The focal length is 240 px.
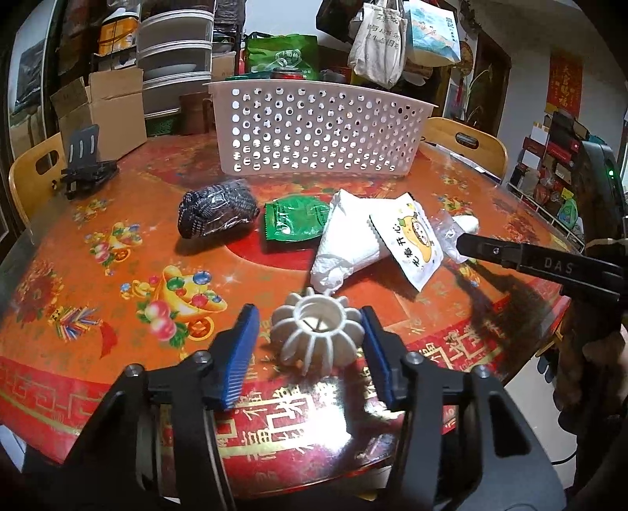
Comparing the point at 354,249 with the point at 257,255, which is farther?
the point at 257,255

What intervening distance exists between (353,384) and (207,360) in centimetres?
7.6

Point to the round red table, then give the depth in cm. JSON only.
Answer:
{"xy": [118, 275], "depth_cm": 14.7}

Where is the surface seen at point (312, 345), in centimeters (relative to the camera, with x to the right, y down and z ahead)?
(0.2, 3.9, 9.1)

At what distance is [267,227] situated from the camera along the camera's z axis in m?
0.185

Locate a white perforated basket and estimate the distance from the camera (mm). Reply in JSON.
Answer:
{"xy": [318, 130], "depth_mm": 256}

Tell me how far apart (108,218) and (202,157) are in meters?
0.202

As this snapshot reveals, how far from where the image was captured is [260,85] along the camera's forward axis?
206 mm

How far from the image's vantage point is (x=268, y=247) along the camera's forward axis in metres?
0.189

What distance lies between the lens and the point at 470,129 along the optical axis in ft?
2.253

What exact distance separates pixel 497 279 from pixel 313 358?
0.654 feet

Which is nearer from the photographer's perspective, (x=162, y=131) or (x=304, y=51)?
(x=162, y=131)

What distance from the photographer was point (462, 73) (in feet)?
5.059

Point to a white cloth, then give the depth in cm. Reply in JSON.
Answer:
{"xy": [347, 240], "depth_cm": 14.9}

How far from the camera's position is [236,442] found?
0.080 m

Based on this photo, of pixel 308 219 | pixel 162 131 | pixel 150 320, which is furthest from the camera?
pixel 162 131

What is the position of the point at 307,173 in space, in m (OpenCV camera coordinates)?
(0.000, -0.100, 0.313)

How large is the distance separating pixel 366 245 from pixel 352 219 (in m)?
0.019

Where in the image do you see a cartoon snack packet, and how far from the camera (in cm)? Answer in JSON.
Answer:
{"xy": [410, 242], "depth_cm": 16.6}

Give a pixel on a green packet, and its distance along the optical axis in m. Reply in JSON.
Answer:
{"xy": [294, 218], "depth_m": 0.200}

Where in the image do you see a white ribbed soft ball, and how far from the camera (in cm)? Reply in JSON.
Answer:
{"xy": [317, 335], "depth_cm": 9.2}

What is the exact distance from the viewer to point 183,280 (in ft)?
0.504

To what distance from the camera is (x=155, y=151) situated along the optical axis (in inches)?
15.94
